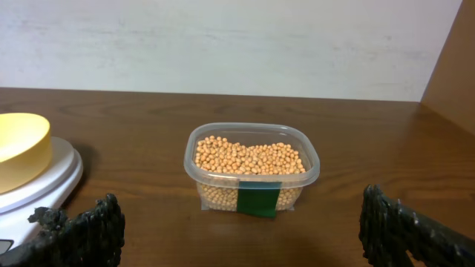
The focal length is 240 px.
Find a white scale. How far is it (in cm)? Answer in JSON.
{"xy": [47, 190], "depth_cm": 27.8}
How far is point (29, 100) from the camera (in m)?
0.54
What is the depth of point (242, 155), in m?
0.32
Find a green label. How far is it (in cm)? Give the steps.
Location: (256, 199)
Opposite edges: (238, 196), (277, 200)
Span in pixels = √((277 − 238)² + (200 − 196)²) = 39 px
True span ≈ 4.5 cm
Distance = focal length × true span ÷ span in pixels = 240 × 4.5 ÷ 39 = 27.7 cm
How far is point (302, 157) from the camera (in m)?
0.32
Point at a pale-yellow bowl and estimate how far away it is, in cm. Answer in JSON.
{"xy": [25, 138], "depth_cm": 31.4}
